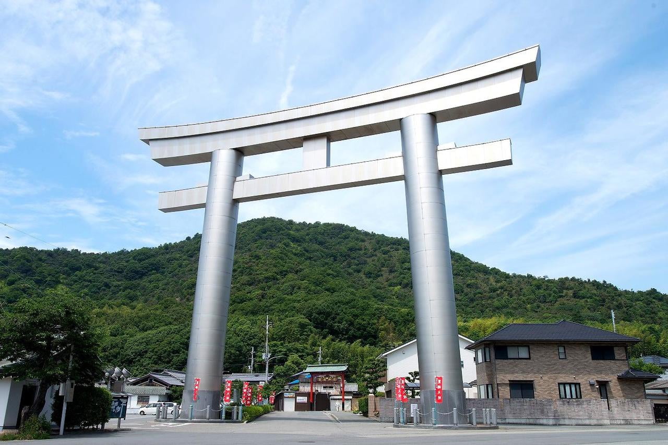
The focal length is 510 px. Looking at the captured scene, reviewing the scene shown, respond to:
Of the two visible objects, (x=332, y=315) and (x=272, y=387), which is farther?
(x=332, y=315)

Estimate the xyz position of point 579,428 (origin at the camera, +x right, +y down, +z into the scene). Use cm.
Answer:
(934, 784, 1945)

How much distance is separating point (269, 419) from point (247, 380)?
104 ft

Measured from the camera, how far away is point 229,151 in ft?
72.1

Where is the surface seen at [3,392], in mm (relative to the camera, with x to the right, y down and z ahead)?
(-10697, 5513, 16531)

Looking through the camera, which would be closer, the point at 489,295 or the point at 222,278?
the point at 222,278

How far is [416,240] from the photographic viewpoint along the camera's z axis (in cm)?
1728

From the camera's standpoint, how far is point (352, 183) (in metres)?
19.4

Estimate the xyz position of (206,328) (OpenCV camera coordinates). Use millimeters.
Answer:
(-4850, 4047, 19391)

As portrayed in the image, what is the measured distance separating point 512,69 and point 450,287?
305 inches

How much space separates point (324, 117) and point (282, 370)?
44.5m

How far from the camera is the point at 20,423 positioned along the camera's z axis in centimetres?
1546

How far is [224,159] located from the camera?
2186cm

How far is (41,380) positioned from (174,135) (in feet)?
37.7

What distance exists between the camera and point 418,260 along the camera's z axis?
17047 mm

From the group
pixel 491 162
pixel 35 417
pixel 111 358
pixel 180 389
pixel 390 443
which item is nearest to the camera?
pixel 390 443

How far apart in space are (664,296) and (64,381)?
269ft

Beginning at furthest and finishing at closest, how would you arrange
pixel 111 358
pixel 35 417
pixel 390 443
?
pixel 111 358 → pixel 35 417 → pixel 390 443

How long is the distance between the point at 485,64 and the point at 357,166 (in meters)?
5.76

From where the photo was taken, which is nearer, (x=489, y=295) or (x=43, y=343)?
(x=43, y=343)

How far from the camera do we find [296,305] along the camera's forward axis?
3066 inches

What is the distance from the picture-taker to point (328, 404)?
163 feet

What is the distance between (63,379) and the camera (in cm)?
1502
